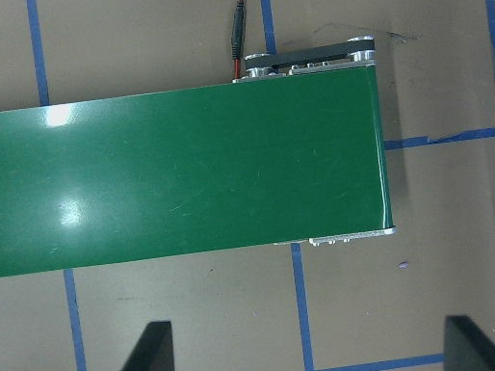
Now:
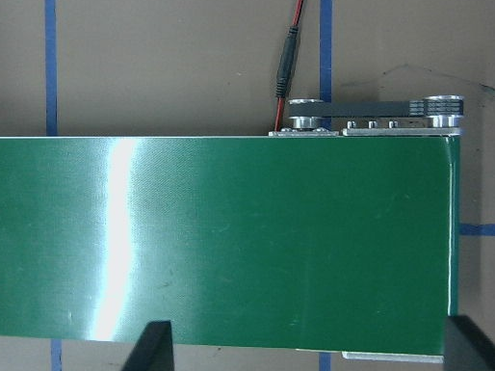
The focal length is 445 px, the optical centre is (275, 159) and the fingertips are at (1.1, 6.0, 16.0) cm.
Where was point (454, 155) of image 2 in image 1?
[372, 80]
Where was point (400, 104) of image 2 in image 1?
[329, 48]
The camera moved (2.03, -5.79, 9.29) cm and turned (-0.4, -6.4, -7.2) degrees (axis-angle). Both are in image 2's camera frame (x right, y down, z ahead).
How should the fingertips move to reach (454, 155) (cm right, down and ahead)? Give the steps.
Same point in image 1: (372, 80)
Lens distortion: small
With the camera's turn undone = (372, 80) rotated by (0.4, 6.4, 7.2) degrees = (435, 91)
Shift in y = 91 - 155 = -64 px
Pixels from centre = 91 - 159 = -68 px
Depth = (focal length · move down - pixels from centre · move ahead) / shift = (445 · (-5.79) - (-68) · 9.29) / (-64) = (-2576.55 - (-631.72)) / (-64) = -1944.83 / (-64) = 30.4 cm
Right of the camera = (x - centre x) · depth / focal length = (454 - 275) · 30.4 / 445 = 12.2 cm
Down from the camera = (y - centre y) · depth / focal length = (155 - 159) · 30.4 / 445 = -0.3 cm
Offset = (right, down, depth) - fingertips = (12.2, -0.3, 30.4) - (1.1, 6.0, 16.0) = (11.1, -6.3, 14.4) cm
Between the fingers? no
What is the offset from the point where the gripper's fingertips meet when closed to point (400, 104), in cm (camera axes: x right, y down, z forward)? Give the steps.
Same point in image 1: (329, 48)
Lens distortion: small
With the camera's turn undone = (329, 48) rotated by (0.4, 6.4, 7.2) degrees = (395, 53)
Shift in y = 53 - 104 = -51 px
Pixels from centre = 53 - 159 = -106 px
Depth = (focal length · move down - pixels from centre · move ahead) / shift = (445 · (-5.79) - (-106) · 9.29) / (-51) = (-2576.55 - (-984.74)) / (-51) = -1591.81 / (-51) = 31.2 cm
Right of the camera = (x - centre x) · depth / focal length = (400 - 275) · 31.2 / 445 = 8.8 cm
Down from the camera = (y - centre y) · depth / focal length = (104 - 159) · 31.2 / 445 = -3.9 cm
Offset = (right, down, depth) - fingertips = (8.8, -3.9, 31.2) - (1.1, 6.0, 16.0) = (7.7, -9.9, 15.2) cm
Between the fingers? no
